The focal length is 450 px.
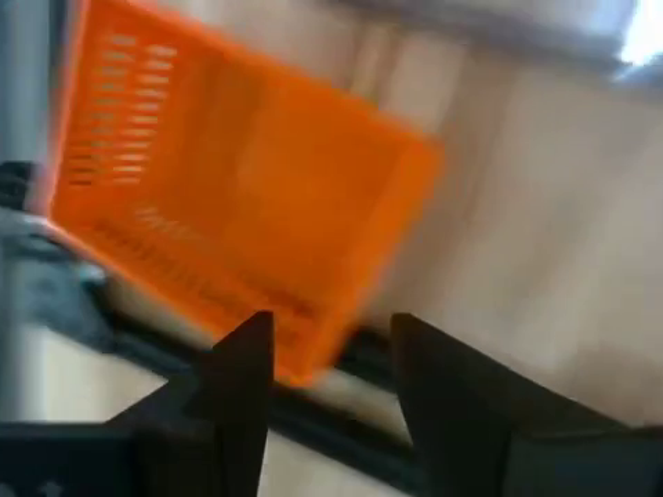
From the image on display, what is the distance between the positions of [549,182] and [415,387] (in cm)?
14.8

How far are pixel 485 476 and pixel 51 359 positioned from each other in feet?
1.20

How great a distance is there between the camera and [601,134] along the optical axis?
0.633 feet

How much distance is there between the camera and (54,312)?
0.28 m

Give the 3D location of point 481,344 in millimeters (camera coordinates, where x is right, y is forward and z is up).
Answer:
(74, 230, -48)

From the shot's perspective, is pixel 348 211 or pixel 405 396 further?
pixel 348 211

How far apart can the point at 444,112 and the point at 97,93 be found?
15.8cm

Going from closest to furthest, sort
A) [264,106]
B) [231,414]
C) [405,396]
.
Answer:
1. [231,414]
2. [405,396]
3. [264,106]

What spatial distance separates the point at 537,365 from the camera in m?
0.22

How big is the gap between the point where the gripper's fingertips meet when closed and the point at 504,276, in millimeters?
135

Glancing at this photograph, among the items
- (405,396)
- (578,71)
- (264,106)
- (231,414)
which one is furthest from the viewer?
(264,106)

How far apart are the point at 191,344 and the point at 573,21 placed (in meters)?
0.26

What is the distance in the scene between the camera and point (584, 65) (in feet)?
0.62

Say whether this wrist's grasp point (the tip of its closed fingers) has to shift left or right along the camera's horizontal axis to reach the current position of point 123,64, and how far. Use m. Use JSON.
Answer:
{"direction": "left", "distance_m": 0.097}

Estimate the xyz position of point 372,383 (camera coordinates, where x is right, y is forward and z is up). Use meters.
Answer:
(0.021, 0.236, -0.071)

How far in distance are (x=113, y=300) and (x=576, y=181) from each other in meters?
0.27

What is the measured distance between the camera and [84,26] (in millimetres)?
178

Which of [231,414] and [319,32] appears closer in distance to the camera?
[231,414]

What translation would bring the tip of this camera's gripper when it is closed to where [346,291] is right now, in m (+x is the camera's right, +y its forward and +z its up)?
(0.005, 0.089, 0.001)

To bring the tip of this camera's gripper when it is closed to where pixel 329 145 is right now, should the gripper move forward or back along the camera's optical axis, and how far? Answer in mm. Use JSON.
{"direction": "forward", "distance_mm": 114}

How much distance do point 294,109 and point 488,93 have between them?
0.294 ft

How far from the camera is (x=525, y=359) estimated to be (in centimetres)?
22.5

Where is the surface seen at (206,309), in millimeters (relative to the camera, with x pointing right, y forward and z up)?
(-62, 216, -30)

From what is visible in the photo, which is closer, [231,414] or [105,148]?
[231,414]

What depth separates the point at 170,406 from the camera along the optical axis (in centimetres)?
6.0

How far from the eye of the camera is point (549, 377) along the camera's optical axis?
0.735 ft

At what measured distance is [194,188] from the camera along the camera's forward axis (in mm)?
252
